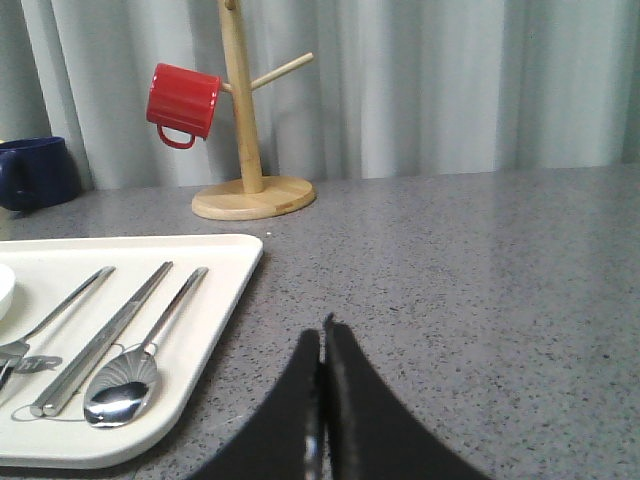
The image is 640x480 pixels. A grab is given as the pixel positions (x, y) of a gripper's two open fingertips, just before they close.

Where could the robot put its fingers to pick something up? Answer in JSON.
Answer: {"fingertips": [[136, 334], [181, 330]]}

